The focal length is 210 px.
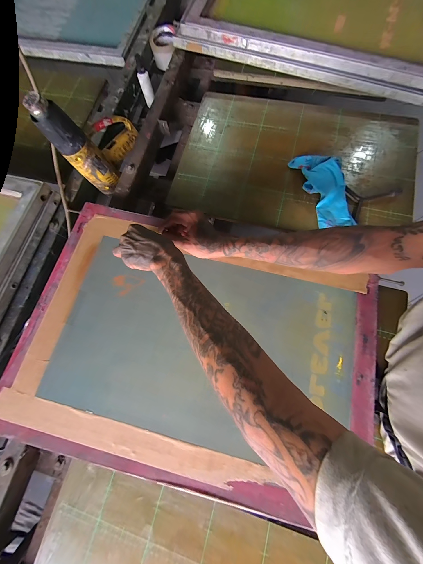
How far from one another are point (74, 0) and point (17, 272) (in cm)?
97.1

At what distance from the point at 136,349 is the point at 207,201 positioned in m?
0.392

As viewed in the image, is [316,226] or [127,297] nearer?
[127,297]

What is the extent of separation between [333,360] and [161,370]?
1.071ft

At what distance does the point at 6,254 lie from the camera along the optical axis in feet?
1.504

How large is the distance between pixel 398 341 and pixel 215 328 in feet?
1.088

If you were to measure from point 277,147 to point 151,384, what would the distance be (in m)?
0.649

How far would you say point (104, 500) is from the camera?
411 millimetres

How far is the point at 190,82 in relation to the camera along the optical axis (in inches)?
28.48

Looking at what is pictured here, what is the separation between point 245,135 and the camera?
1.961ft

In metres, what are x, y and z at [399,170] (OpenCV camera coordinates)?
(0.472, -0.282, 0.540)

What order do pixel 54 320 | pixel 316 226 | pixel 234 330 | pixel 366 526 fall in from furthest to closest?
1. pixel 316 226
2. pixel 54 320
3. pixel 234 330
4. pixel 366 526

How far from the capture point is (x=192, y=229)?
41.0cm

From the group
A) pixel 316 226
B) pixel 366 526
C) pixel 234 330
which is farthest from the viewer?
pixel 316 226

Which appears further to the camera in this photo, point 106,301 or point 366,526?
point 106,301

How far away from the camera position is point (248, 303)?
43.3cm

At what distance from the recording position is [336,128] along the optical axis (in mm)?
569

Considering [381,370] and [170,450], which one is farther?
[381,370]

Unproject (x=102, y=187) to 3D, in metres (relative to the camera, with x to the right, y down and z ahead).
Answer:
(-0.280, -0.244, 0.552)

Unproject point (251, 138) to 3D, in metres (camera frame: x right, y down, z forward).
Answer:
(0.110, -0.398, 0.594)

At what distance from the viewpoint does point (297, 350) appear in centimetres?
41.2

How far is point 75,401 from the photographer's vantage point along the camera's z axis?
1.255 ft
